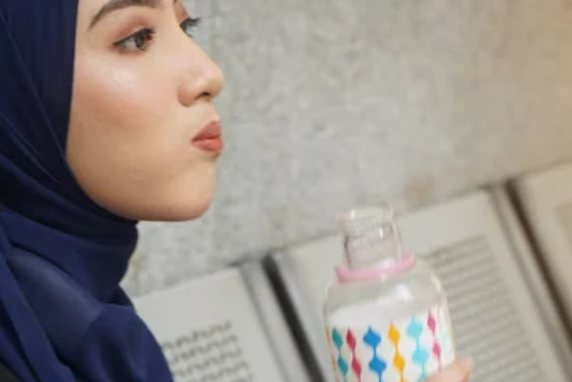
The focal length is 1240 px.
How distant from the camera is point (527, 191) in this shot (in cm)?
231

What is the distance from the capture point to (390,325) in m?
0.93

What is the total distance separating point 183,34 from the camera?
3.49ft

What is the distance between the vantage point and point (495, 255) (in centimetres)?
221

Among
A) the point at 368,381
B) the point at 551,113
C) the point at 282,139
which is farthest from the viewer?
the point at 551,113

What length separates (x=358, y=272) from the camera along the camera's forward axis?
3.10ft

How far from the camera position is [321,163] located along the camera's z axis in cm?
203

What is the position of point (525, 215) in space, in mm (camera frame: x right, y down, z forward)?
(446, 45, 2293)

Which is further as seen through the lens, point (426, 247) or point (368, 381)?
point (426, 247)

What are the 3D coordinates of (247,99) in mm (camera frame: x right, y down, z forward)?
(-58, -139, 1906)

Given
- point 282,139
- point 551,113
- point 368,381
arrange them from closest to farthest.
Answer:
1. point 368,381
2. point 282,139
3. point 551,113

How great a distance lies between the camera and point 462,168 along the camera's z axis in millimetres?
2265

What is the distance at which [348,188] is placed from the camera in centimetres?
207

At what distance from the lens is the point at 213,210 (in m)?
1.88

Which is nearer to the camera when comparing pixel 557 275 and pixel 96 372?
pixel 96 372

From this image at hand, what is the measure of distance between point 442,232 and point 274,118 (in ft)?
1.31

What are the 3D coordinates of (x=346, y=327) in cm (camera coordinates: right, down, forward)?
(5, 10, 95)

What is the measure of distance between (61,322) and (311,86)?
105 cm

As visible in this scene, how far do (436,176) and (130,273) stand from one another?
26.8 inches

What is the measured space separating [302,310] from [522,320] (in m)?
0.51

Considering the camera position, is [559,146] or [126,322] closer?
[126,322]

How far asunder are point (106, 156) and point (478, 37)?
53.5 inches

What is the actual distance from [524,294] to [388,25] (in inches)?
21.6
